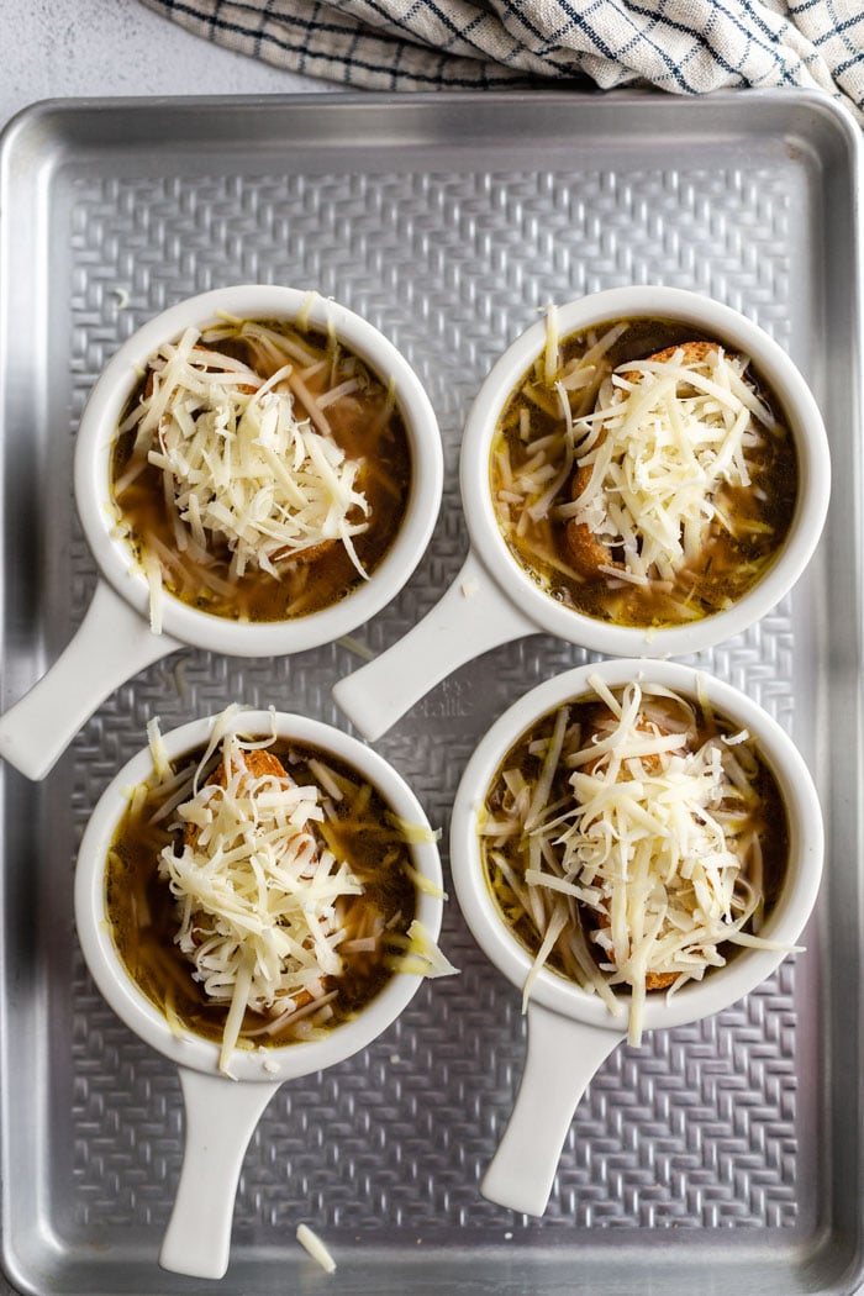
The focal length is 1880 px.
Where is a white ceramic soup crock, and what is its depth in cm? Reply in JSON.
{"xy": [200, 1058], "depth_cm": 62.5}
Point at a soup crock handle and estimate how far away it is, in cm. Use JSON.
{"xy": [546, 1107], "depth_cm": 61.5}
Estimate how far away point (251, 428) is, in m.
0.620
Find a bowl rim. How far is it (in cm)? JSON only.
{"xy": [110, 416], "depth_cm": 62.9}
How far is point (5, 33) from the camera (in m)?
0.703
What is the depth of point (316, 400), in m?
0.641
